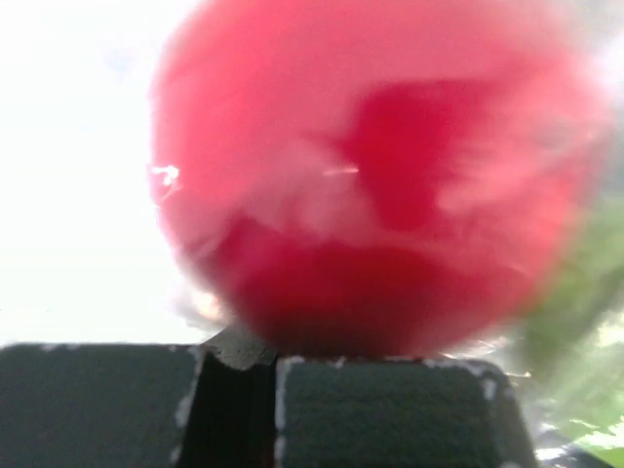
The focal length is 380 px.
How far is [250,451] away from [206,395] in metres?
0.03

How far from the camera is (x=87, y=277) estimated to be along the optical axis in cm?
15.7

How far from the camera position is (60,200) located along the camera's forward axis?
0.424 feet

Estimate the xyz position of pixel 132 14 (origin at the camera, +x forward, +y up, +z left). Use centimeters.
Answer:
(9.1, 5.4, 4.3)

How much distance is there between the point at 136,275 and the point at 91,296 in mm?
28

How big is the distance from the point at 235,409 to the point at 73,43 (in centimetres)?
9.8

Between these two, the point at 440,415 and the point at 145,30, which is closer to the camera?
the point at 440,415

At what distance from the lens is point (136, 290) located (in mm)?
162

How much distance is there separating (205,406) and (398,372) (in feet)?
0.07

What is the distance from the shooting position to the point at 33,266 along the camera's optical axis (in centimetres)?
15.2

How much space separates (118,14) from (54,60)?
0.02 m

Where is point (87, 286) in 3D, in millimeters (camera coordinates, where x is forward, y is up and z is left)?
(161, -21, 95)

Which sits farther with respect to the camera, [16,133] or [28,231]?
[28,231]

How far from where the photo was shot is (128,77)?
0.332 ft

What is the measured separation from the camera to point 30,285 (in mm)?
160

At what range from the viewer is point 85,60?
0.10 m

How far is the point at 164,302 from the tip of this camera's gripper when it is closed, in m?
0.06

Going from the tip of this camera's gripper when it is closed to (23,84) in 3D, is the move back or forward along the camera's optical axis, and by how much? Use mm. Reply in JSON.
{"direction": "back", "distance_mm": 47}

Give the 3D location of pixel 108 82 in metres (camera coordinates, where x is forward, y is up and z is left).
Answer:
(0.102, 0.042, 0.054)

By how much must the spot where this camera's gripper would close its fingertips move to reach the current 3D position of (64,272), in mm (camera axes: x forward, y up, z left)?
(5, 3, 95)

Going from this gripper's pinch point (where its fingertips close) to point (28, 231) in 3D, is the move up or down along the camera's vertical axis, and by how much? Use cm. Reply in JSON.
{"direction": "up", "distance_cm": 1.9}

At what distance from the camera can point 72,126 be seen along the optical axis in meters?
0.11

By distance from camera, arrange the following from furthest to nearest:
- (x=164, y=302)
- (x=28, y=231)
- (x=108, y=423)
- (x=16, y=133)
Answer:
(x=164, y=302), (x=28, y=231), (x=16, y=133), (x=108, y=423)

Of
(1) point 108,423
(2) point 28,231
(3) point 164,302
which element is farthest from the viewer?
(3) point 164,302

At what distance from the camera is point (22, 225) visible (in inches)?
5.40

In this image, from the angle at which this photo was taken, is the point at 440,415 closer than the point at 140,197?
Yes

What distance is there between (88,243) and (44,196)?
0.02 m
